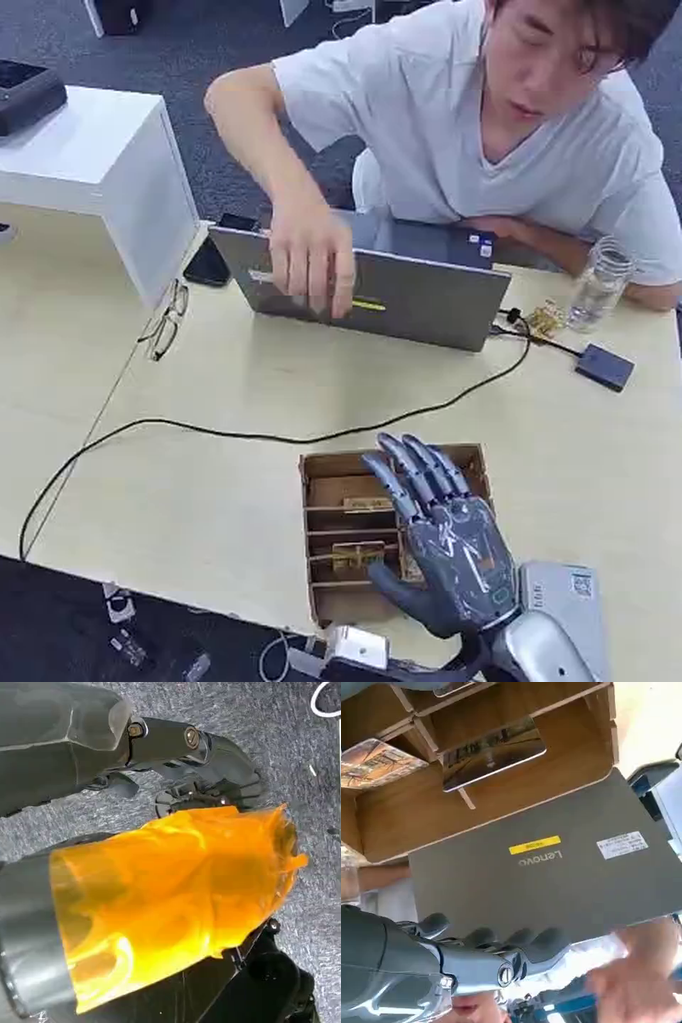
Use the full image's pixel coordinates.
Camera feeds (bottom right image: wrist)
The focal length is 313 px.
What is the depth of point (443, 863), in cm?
44.0
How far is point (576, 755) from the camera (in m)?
0.216
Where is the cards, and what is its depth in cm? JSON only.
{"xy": [495, 750], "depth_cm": 16.6}
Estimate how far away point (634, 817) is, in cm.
45.5
